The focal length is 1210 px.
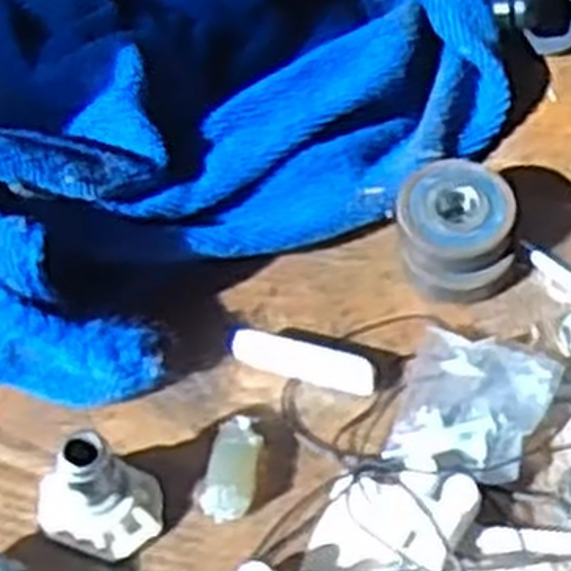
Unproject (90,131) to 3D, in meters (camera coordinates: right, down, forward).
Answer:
(-0.046, -0.037, 0.291)

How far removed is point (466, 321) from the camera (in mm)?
305

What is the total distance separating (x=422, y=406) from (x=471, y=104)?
0.308 ft

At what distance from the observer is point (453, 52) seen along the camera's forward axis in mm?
335

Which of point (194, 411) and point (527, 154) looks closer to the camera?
point (194, 411)

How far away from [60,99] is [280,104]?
5.5 cm

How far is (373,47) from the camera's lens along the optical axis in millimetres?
325

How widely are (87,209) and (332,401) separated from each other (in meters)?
0.074

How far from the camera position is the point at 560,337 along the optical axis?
0.969ft

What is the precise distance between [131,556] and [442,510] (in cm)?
7.0

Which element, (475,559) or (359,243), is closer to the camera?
(475,559)

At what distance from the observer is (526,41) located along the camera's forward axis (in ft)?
1.145

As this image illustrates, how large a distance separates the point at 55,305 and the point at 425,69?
12.5 centimetres

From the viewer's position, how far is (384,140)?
1.061 feet

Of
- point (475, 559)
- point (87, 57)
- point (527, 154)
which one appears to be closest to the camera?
point (475, 559)

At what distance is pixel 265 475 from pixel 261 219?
6.5cm

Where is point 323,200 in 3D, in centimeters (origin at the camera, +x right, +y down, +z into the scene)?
(1.0, -2.2, 30.8)

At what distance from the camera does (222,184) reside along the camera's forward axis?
0.303 meters

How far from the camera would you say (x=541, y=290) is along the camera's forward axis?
1.005ft

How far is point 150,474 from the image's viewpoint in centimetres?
28.2

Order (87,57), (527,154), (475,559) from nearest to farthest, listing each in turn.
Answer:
(475,559)
(87,57)
(527,154)

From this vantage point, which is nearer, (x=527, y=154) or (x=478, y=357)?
(x=478, y=357)

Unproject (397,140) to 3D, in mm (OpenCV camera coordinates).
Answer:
(30, -39, 325)
